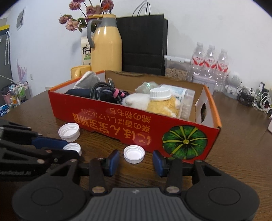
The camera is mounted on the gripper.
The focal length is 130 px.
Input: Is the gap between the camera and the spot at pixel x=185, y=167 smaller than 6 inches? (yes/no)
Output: Yes.
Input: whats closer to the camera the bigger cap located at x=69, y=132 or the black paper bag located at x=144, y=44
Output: bigger cap
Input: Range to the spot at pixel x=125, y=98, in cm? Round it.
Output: 25
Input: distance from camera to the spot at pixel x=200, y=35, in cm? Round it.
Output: 45
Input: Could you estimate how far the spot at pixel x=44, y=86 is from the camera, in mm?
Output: 1088
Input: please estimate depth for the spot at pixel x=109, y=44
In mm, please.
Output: 422
